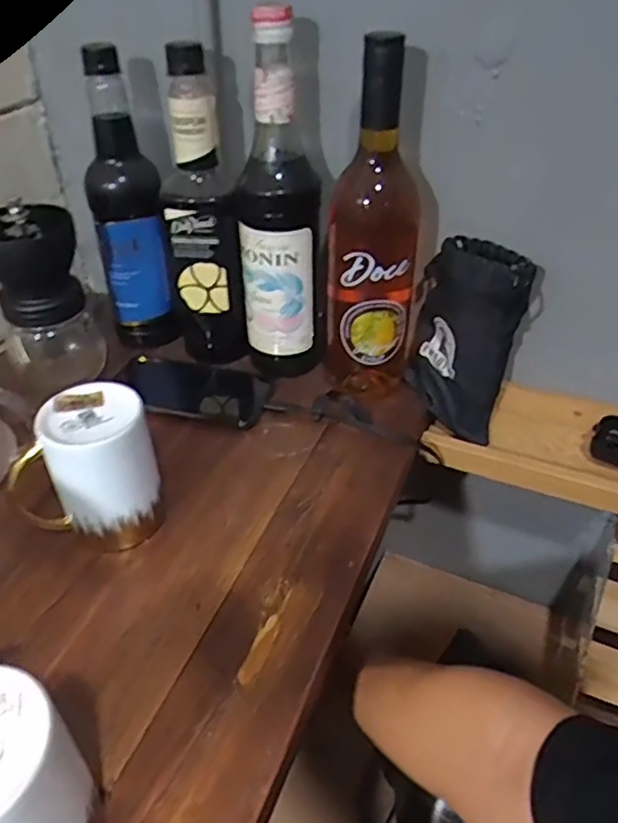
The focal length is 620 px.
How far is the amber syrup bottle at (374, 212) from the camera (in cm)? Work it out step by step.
Endpoints: (392, 32), (360, 392)
True size ≈ 30.7 cm
Size in the image = √((392 - 360)² + (392 - 32)²) = 361 px
Depth = focal length · true size / size in the image = 620 · 30.7 / 361 = 52.7 cm
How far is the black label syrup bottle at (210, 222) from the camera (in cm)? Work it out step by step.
Endpoints: (176, 40), (218, 363)
True size ≈ 29.8 cm
Size in the image = √((218 - 176)² + (363 - 40)²) = 326 px
Depth = focal length · true size / size in the image = 620 · 29.8 / 326 = 56.7 cm
